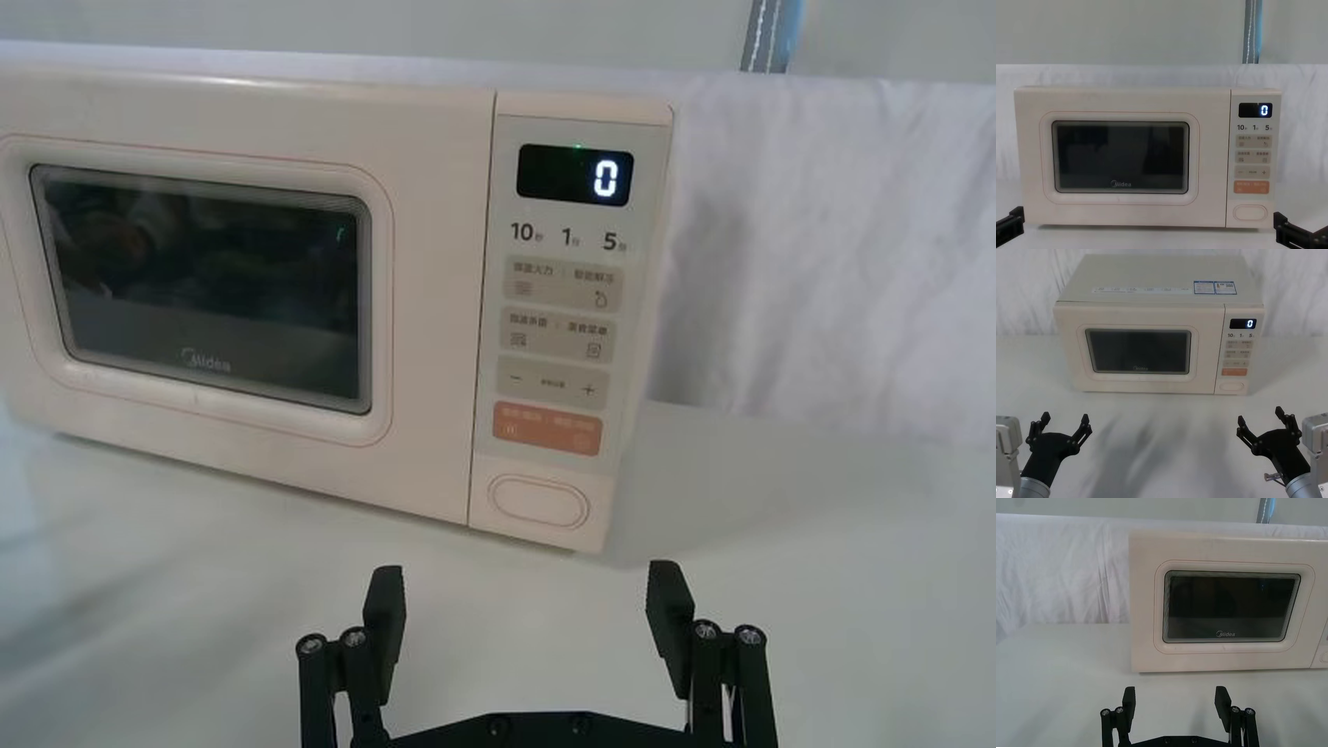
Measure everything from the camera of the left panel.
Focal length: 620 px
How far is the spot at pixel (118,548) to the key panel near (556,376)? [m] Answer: 0.269 meters
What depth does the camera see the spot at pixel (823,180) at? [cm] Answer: 58.8 centimeters
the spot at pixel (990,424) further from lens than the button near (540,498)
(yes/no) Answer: yes
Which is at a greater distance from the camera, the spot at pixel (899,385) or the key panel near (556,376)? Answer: the spot at pixel (899,385)
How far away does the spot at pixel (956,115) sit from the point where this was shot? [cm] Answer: 54.9 centimeters
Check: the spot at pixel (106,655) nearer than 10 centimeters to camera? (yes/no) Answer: no
